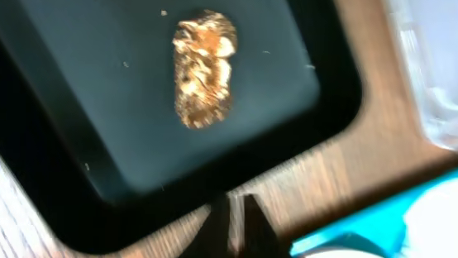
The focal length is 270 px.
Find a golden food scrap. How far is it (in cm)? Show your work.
Pixel: (204, 66)
Edges: (204, 11), (204, 126)
Apparent size = 126 - 11 = 115 px
Physical size: about 7.5 cm
Distance from the camera = focal length * physical size / apparent size = 270 * 7.5 / 115 = 17.6 cm
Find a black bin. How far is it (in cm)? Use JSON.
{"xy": [80, 183], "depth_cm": 16.9}
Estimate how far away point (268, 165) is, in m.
0.195
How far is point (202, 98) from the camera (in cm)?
17.4
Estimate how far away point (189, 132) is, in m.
0.181
